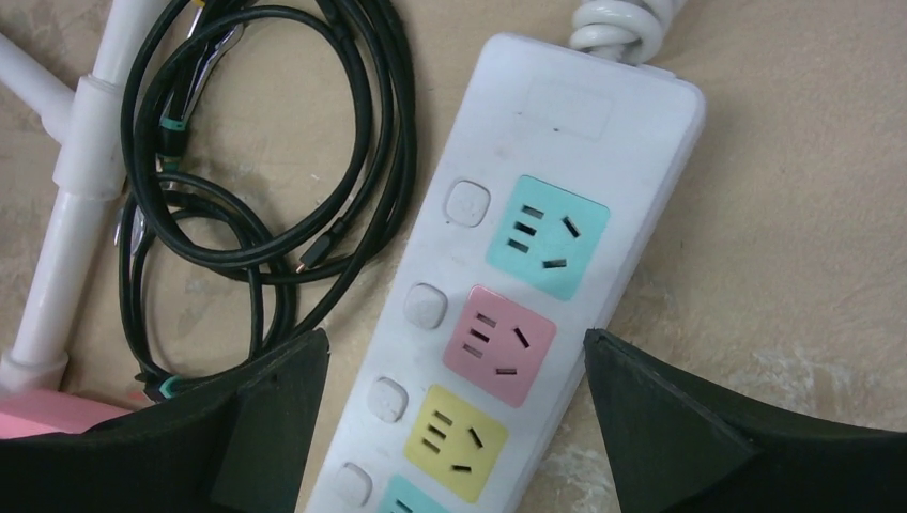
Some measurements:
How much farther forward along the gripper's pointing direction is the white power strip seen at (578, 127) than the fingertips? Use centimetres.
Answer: About 4.8 centimetres
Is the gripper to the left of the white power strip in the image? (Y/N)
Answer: Y
